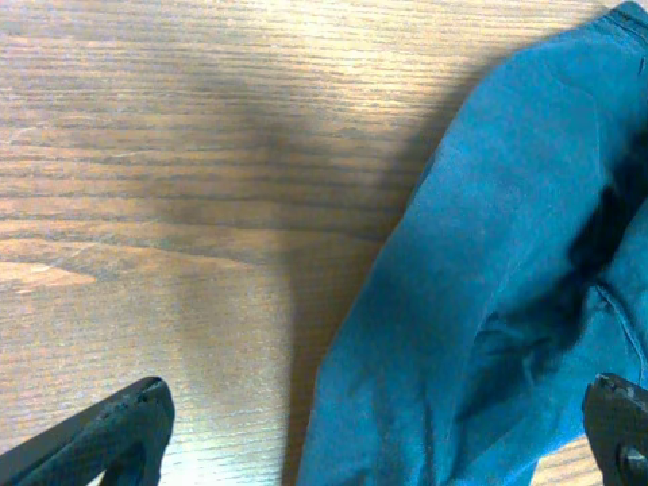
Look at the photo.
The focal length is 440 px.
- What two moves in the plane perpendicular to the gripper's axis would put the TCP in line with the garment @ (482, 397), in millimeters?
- right: 39 mm; down: 51 mm
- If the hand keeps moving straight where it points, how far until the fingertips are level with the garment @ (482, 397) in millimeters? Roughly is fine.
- 51 mm
